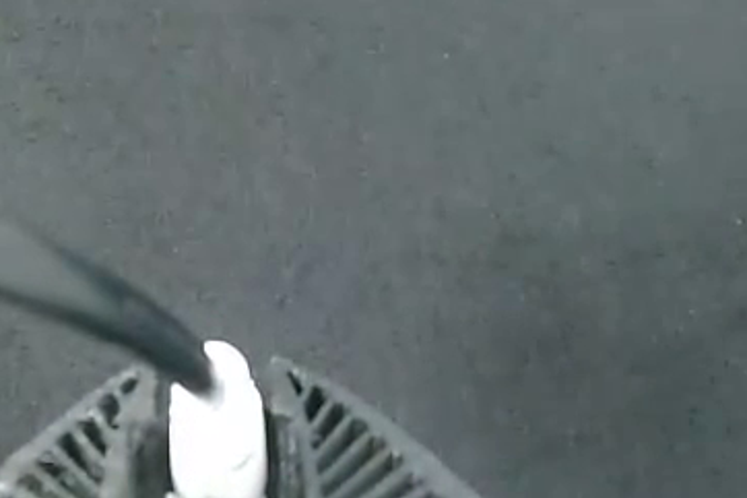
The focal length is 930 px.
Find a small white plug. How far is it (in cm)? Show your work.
Position in the image: (221, 474)
Edge pixels: (170, 459), (267, 459)
Span in pixels = 267 - 170 = 97 px
Actual span ≈ 1.2 cm
Depth = focal length × actual span / span in pixels = 930 × 1.2 / 97 = 11.5 cm
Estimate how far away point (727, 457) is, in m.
0.238
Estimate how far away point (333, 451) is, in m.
0.111
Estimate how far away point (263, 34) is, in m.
0.290
